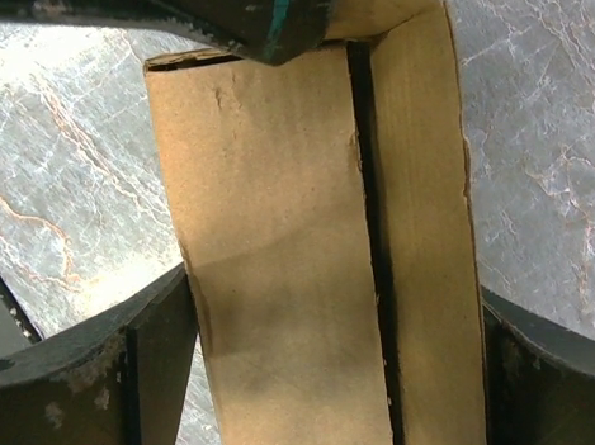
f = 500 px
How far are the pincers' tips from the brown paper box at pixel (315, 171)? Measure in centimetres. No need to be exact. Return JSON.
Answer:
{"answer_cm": 4}
